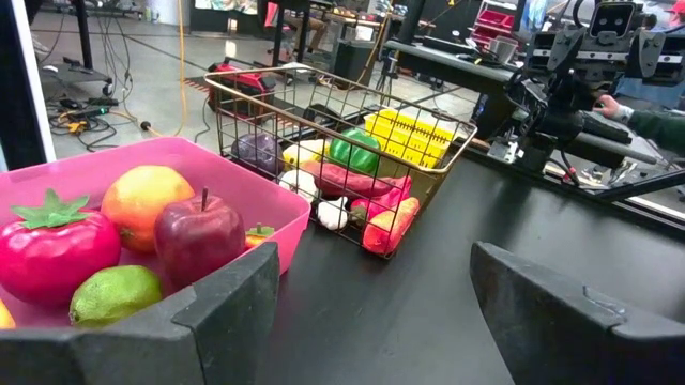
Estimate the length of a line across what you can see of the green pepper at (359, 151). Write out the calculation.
True span ≈ 6.5 cm
Endpoints: (332, 140), (378, 159)
Span in pixels = √((378 - 332)² + (159 - 140)²) = 50 px
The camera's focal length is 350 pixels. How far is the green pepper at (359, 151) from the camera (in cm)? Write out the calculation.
Depth = focal length × true span / span in pixels = 350 × 6.5 / 50 = 45.5 cm
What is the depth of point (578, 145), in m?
0.932
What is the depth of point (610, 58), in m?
0.467
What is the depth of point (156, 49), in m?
4.216
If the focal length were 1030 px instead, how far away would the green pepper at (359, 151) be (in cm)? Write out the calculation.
Depth = focal length × true span / span in pixels = 1030 × 6.5 / 50 = 133.9 cm
